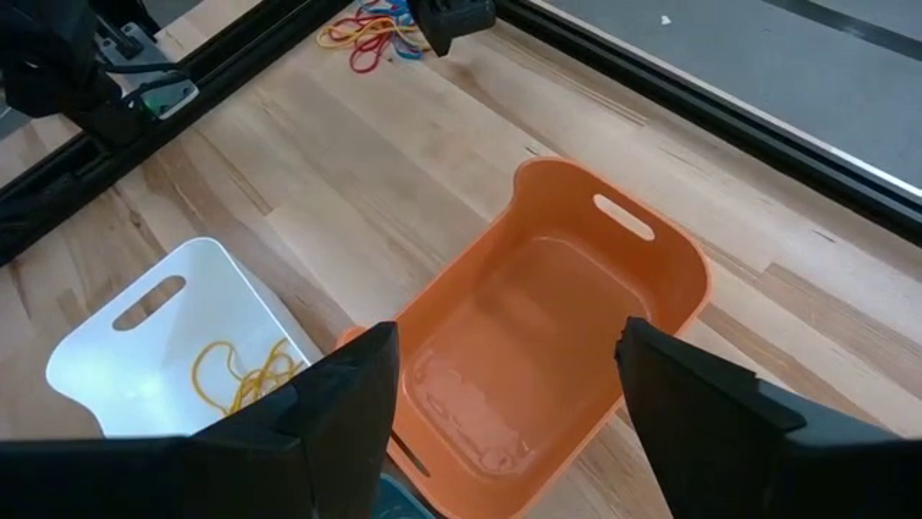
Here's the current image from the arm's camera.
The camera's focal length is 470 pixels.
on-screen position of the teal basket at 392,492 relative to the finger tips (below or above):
Below.
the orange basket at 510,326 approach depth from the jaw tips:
21.4 cm.
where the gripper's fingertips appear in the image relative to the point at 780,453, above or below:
Above.
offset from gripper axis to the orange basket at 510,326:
1.8 cm to the right, then 11.3 cm down.
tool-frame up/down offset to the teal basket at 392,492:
16.4 cm down.
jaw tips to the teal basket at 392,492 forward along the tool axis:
10.8 cm.
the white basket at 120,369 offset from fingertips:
27.5 cm to the left, then 14.4 cm down, then 20.0 cm forward.
